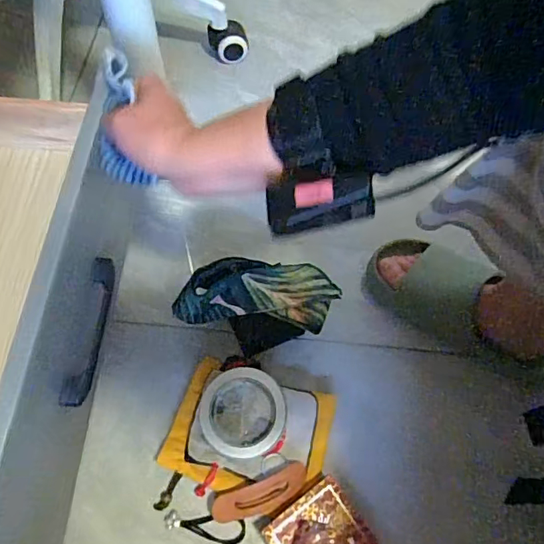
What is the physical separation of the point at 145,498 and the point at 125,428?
78 mm

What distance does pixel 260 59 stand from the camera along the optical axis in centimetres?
82.5

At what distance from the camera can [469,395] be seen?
0.573 meters

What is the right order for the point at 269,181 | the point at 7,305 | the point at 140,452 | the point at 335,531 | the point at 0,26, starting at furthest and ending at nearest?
the point at 0,26, the point at 140,452, the point at 335,531, the point at 7,305, the point at 269,181

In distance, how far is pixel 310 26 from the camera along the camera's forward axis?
858 millimetres

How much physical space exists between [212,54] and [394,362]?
56.9cm

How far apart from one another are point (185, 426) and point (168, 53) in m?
0.588

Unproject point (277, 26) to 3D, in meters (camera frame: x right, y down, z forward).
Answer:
(0.009, -0.423, 0.849)

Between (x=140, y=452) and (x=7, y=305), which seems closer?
(x=7, y=305)

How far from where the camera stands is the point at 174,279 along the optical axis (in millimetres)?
641

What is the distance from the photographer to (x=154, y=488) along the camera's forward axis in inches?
20.23

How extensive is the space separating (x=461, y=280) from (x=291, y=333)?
0.214 metres

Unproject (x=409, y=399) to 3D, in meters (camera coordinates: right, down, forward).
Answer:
(0.160, 0.149, 0.574)

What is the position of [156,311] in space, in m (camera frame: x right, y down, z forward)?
(-0.144, 0.048, 0.610)

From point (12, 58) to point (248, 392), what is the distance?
0.650 metres

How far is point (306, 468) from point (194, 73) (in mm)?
622

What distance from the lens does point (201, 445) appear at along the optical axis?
520mm

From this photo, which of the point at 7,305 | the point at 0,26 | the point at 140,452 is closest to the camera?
the point at 7,305

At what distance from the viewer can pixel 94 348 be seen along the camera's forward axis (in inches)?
15.37

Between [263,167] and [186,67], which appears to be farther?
[186,67]

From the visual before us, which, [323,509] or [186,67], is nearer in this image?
[323,509]

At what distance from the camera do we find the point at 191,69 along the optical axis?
80.4 cm

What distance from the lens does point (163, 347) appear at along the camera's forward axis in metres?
0.598
